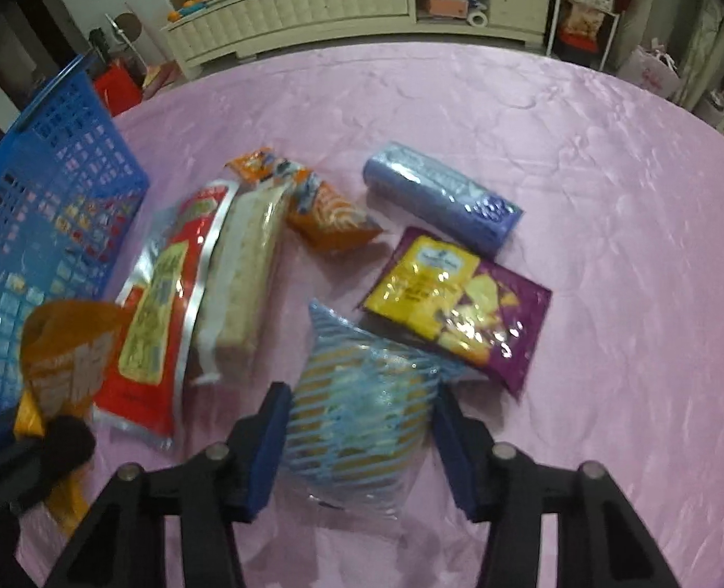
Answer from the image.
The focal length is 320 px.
[request] distance from camera to the spot at pixel 356,228?
[reply] roughly 5.3 inches
[request] Need to know the nearer one: the spot at pixel 222,273 or the blue-netted packet at 359,413.
[reply] the blue-netted packet at 359,413
[request] Identify the one closer to the camera: the spot at pixel 118,210 or the spot at pixel 391,314.
[reply] the spot at pixel 391,314
[request] Can you tell how far the spot at pixel 210,460 is from the camera?
[reply] roughly 2.7 inches
[request] quick q: the spot at pixel 129,144 under 3.9 inches from the cam? Answer yes or no.
[reply] no
[request] Estimate the true distance between the blue-netted packet at 359,413 and the spot at pixel 356,228.
[reply] roughly 3.0 inches
[request] Report the depth value at the spot at pixel 481,64.
[reply] roughly 8.2 inches
